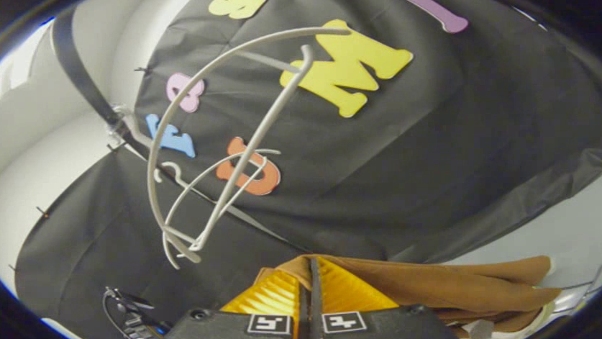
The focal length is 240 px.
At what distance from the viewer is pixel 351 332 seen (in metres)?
0.06

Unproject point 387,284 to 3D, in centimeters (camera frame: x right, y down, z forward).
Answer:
(6.2, 8.9, 14.0)

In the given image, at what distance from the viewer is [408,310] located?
68mm

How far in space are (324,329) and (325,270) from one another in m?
0.06

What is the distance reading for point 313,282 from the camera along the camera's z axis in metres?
0.10

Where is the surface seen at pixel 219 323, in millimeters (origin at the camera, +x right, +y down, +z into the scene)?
(-30, 61, 63)

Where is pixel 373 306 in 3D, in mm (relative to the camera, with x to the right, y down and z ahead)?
(32, 65, 82)

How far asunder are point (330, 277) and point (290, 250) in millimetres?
970

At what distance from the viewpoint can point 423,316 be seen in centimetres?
6.3

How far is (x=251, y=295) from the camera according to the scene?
94 millimetres

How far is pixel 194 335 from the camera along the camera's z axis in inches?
2.16

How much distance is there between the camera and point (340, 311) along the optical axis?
0.08m

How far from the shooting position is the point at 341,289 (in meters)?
0.10

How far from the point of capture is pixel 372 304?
8.3cm

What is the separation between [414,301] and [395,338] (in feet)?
0.35

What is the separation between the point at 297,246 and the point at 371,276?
0.95 metres
